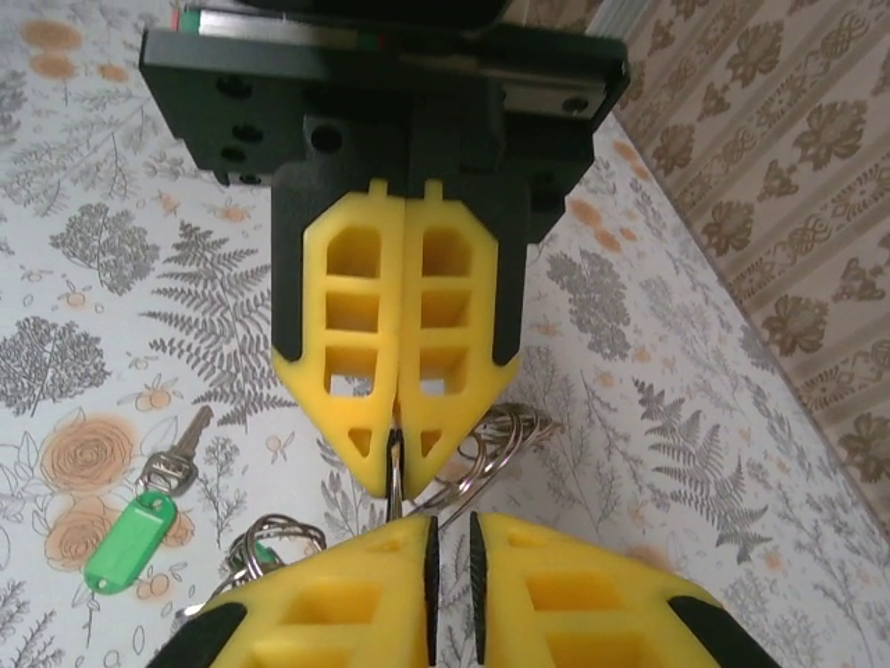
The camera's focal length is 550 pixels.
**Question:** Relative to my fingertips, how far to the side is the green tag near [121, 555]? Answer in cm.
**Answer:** Left: 15.3 centimeters

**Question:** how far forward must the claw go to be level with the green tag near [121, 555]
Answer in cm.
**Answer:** 11.5 centimeters

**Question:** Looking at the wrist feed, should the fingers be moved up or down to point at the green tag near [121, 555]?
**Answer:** Down

